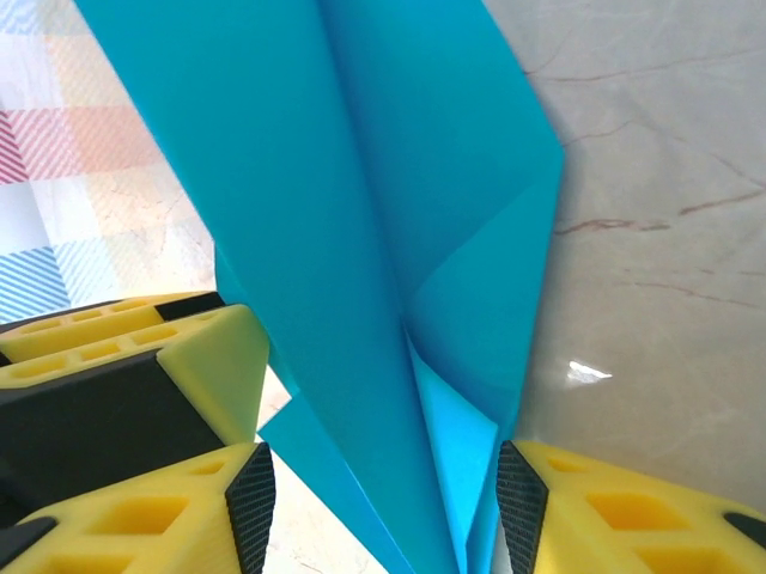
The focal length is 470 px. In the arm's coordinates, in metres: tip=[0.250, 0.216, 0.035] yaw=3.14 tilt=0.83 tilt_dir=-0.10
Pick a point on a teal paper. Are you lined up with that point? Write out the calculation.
Teal paper: pixel (363, 150)
Where the gripper would land if it went straight down: (467, 410)
Error right in the image ≈ -0.031 m
Error up in the image ≈ 0.057 m
Image right, in the arm's axes = (cos(yaw), sin(yaw)) = (cos(3.14), sin(3.14)) = (-1.000, 0.002)
Image up, in the arm's axes = (-sin(yaw), cos(yaw)) = (-0.002, -1.000)
Move = error right × image right + error up × image up = -0.031 × (-1.000, 0.002) + 0.057 × (-0.002, -1.000) = (0.031, -0.057) m
Goal = tip + move = (0.250, 0.216) + (0.031, -0.057) = (0.281, 0.159) m
Length of the move = √(0.031² + (-0.057)²) = 0.065 m
Lined up (within 0.02 m)? 0.065 ≥ 0.02, so no
